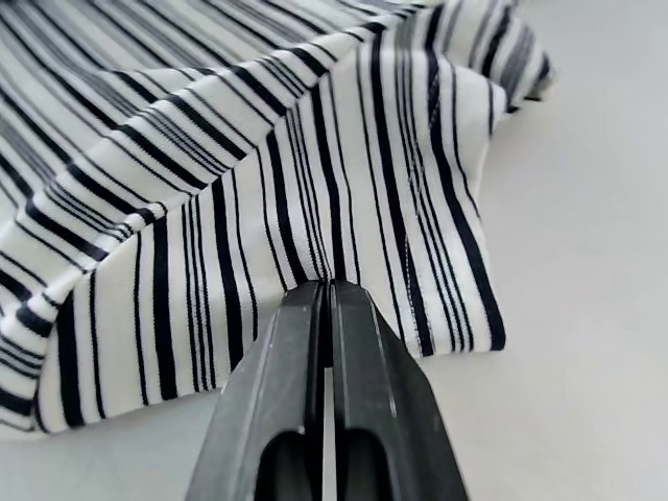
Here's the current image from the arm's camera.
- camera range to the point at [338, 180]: 10.5 cm
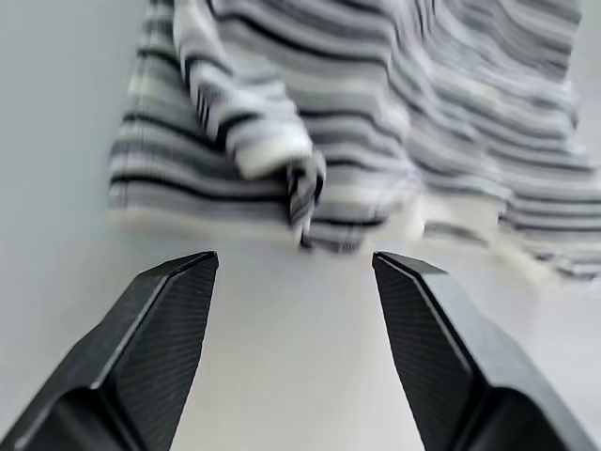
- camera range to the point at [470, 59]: 17.1 cm
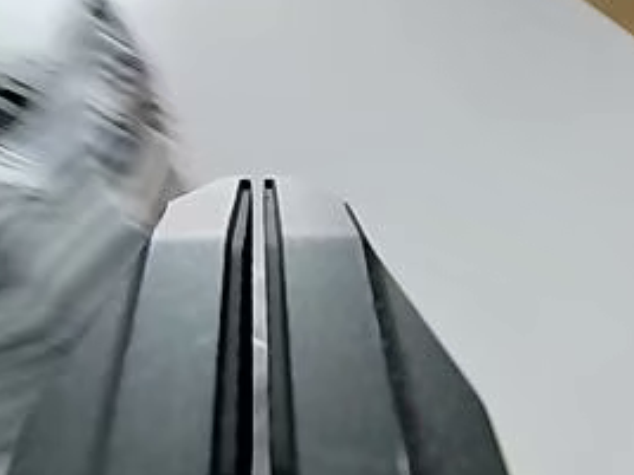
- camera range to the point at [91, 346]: 6.8 cm
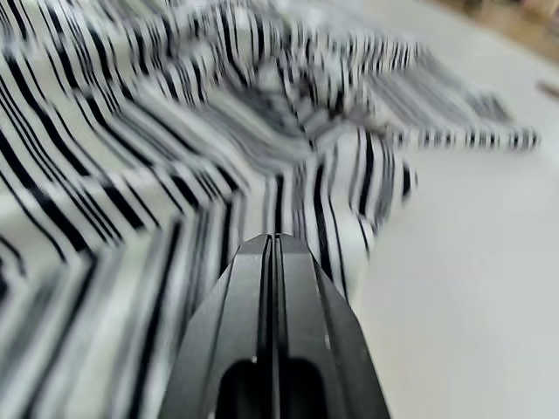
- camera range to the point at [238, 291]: 6.8 cm
